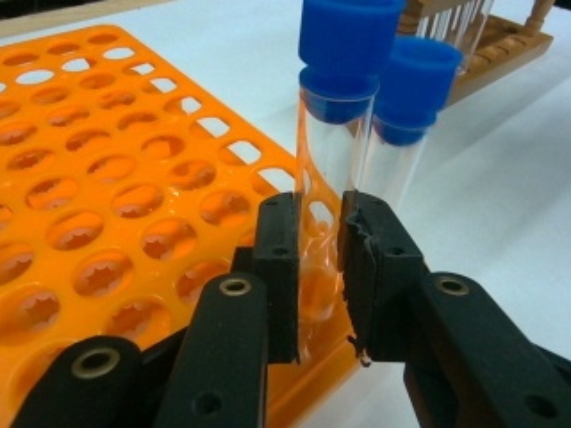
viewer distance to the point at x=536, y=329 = 166 millimetres
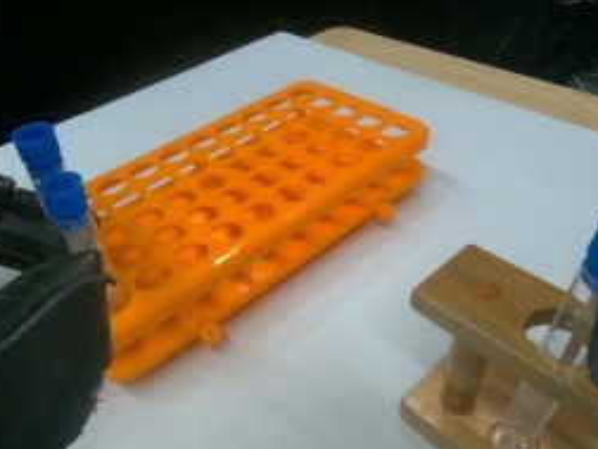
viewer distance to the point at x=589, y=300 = 144 millimetres
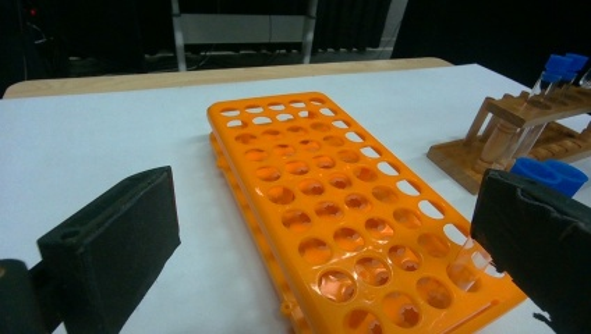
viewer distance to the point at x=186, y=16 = 1529 millimetres
